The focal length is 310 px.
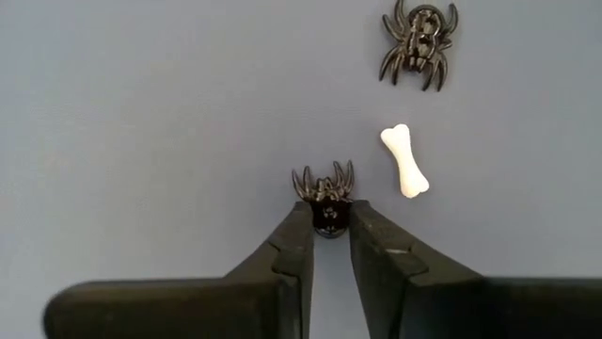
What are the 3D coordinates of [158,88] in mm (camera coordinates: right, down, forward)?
(-52, -29, 110)

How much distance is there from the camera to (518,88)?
0.329ft

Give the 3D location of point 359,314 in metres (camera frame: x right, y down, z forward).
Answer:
(0.022, 0.053, 0.111)

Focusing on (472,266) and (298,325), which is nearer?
(298,325)

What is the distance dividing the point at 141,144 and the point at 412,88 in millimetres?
99

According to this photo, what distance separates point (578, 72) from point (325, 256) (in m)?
0.104

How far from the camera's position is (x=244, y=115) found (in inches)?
4.28

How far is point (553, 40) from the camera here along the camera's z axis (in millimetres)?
98

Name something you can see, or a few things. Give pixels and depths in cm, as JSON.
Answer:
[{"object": "bone", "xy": [404, 160], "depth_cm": 10.3}, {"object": "spider", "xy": [326, 186], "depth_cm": 10.7}]

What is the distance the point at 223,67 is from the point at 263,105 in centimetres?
2.0

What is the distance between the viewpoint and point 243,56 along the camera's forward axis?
0.351 ft

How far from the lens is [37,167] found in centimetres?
11.7

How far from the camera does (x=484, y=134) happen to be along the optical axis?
0.336 ft

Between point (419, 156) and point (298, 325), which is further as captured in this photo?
point (419, 156)

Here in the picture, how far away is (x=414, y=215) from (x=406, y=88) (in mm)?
44

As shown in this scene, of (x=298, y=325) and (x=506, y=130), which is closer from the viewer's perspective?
(x=298, y=325)

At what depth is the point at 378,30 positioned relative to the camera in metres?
0.103

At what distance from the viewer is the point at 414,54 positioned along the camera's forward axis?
100 millimetres
